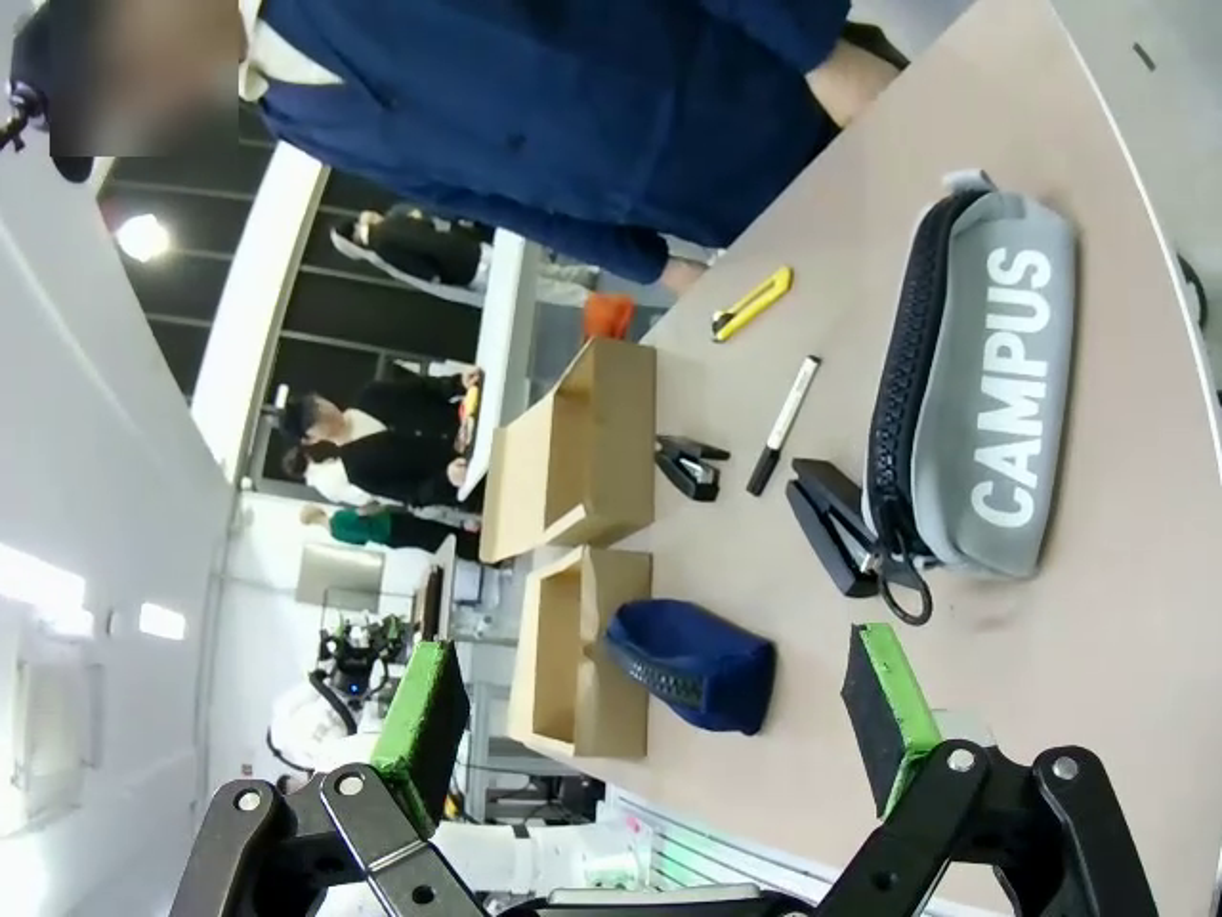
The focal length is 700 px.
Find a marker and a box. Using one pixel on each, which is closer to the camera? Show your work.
Marker: at (770, 457), depth ~ 59.4 cm
Box: at (554, 721), depth ~ 89.7 cm
Comparison: 59.4 < 89.7
Answer: marker
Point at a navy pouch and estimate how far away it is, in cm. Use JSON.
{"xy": [707, 667], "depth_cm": 53.7}
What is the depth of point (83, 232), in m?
2.187
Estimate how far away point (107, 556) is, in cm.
294.2
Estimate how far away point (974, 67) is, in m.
0.389
